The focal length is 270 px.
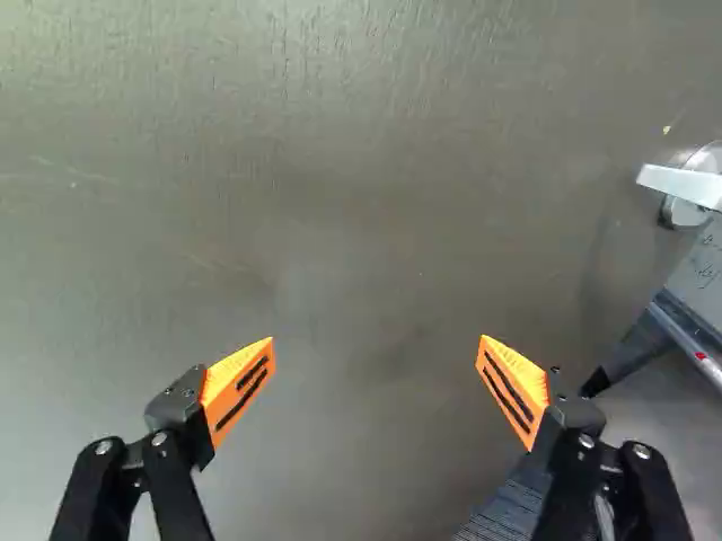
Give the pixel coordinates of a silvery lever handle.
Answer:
(685, 186)

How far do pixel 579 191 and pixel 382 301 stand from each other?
18.3 centimetres

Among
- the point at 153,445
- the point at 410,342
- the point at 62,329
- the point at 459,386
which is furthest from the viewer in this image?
the point at 459,386

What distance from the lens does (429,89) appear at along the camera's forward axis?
150 mm

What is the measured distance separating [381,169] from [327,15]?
0.074m

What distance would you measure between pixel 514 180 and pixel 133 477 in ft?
0.860

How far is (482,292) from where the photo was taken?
0.245 m

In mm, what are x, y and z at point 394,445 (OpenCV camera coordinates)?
(31, 211, 347)

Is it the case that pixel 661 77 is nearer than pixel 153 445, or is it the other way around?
pixel 153 445

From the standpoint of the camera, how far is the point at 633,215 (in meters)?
0.250

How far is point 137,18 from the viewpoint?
0.105 metres

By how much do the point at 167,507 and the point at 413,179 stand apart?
0.187 m

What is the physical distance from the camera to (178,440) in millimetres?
103

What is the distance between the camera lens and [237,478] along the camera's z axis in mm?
284

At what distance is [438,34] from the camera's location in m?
0.138

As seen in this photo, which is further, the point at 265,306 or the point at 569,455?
the point at 265,306

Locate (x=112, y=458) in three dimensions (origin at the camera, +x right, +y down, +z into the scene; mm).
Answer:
(-93, 64, 95)

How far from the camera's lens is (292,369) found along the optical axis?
229 mm
